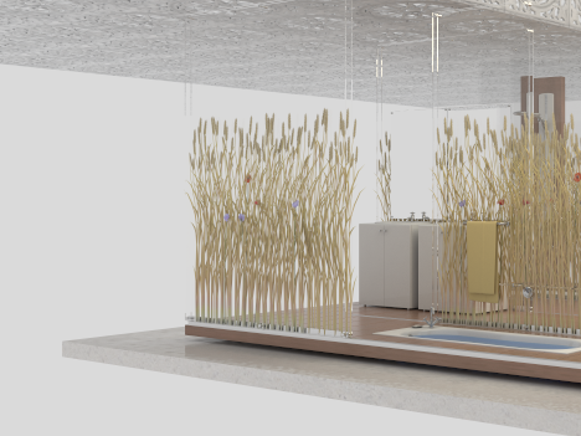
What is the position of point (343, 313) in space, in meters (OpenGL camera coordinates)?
(0.40, -0.72, -8.25)

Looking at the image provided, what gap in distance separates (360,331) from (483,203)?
56.6 inches

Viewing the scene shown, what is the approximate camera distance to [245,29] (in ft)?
29.3

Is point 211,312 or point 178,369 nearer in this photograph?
point 178,369

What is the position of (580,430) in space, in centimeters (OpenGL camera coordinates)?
(164, -120, -615)

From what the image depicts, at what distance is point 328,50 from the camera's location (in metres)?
8.31

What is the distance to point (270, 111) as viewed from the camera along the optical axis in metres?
8.75

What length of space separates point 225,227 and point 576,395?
348cm

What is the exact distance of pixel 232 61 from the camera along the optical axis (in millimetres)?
9031

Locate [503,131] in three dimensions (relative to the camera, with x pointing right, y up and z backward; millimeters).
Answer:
(1702, 694, -8699)

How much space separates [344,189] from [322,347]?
1.23 metres

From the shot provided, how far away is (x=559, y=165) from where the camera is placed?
836cm

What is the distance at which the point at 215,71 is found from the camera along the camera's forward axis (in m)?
9.17

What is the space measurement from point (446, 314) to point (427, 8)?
2894mm

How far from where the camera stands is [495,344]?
816cm

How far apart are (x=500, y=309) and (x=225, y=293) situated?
225 centimetres

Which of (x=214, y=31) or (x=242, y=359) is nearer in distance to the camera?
(x=242, y=359)

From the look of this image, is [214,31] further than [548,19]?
Yes

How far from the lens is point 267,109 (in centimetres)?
876

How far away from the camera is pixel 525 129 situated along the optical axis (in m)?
8.56

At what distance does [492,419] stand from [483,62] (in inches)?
133
